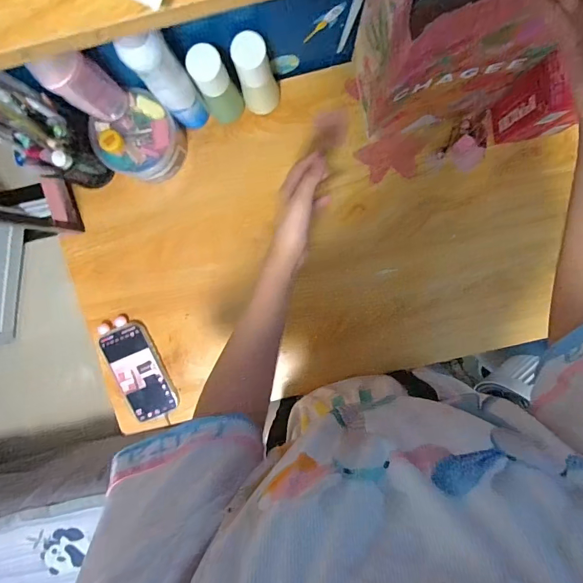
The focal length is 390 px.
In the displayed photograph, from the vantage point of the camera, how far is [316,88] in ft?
2.222

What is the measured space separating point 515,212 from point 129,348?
0.673 m

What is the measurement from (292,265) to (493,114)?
44.6cm

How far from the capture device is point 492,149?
59.9 centimetres

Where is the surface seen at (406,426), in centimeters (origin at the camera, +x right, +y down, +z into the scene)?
(8.9, 10.4, 28.8)

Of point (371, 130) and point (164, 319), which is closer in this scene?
point (371, 130)

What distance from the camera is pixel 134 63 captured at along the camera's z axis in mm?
465

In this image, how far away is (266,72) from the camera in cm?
56.6

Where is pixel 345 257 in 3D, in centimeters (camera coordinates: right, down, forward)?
(9.6, -5.9, 68.2)

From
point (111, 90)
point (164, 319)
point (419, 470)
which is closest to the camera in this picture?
point (419, 470)

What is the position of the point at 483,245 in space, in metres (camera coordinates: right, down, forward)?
(0.322, -0.075, 0.636)

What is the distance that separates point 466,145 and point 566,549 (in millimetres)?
585

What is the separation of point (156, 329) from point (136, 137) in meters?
0.308

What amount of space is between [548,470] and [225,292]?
57.1cm

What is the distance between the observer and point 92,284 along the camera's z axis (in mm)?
686

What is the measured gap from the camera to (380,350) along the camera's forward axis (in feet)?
2.306

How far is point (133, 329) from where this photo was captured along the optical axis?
677 millimetres

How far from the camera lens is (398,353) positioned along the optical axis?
0.698 m

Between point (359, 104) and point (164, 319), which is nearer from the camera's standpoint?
point (359, 104)

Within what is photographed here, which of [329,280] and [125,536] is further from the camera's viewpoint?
[329,280]

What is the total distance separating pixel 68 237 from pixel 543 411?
704 millimetres

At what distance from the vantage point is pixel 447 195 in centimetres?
64.0

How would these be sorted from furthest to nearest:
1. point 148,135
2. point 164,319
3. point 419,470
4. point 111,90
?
point 164,319, point 148,135, point 111,90, point 419,470
